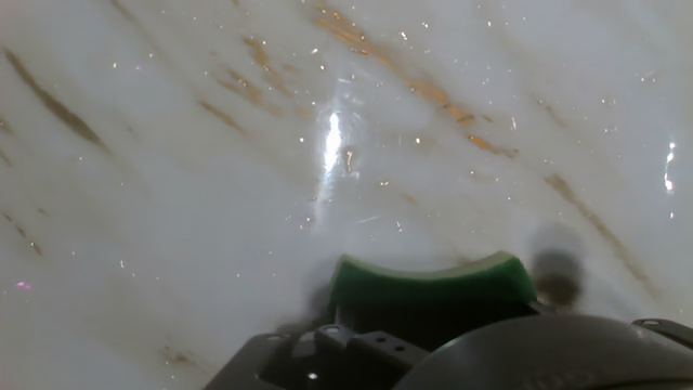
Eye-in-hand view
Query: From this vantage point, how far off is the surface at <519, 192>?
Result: It's roughly 25.5 cm from the lens.
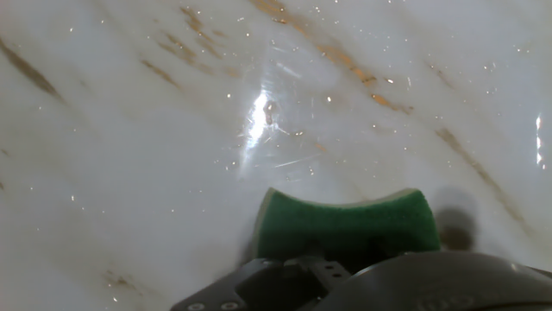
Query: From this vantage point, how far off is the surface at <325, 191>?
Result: It's roughly 23.5 cm from the lens.
